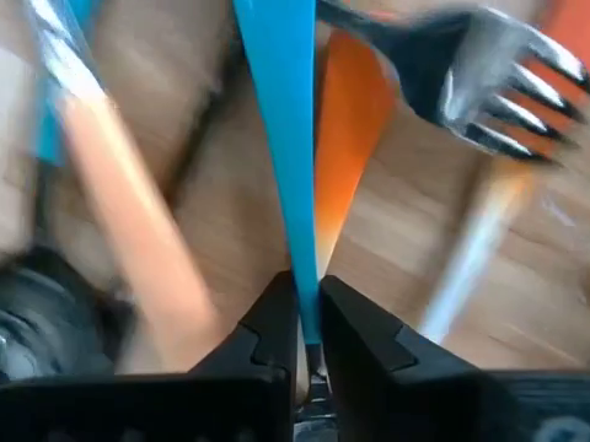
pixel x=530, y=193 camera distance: 10.3 centimeters.
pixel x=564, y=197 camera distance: 10.4 centimeters.
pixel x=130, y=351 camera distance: 12.0 centimeters.
